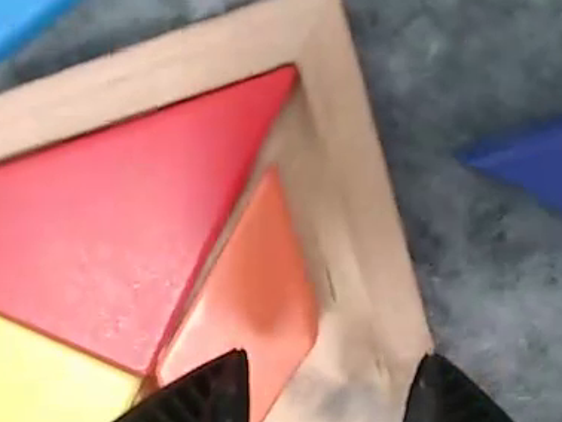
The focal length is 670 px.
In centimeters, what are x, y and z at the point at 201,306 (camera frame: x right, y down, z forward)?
(-1.6, 1.9, 13.2)

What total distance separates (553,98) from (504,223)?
0.96 inches

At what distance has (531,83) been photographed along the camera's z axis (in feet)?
0.399

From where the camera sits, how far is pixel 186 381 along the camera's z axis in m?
0.113

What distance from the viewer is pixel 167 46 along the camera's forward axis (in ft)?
0.381

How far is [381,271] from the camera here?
0.125 meters

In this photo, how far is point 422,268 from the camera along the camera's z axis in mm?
134

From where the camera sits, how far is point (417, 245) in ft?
0.434

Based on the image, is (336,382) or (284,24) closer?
(284,24)

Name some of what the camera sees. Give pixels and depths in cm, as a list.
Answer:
- red triangle [82,228]: 12.8 cm
- tray [363,174]: 12.0 cm

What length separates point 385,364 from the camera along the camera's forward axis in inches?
5.19

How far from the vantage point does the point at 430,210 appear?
0.426 ft

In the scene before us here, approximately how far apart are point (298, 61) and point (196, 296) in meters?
0.049

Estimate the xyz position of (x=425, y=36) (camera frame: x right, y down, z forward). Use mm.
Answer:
(25, -30, 120)

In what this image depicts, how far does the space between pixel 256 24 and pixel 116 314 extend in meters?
0.062

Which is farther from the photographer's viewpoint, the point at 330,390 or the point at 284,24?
the point at 330,390

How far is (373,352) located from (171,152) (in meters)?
0.059
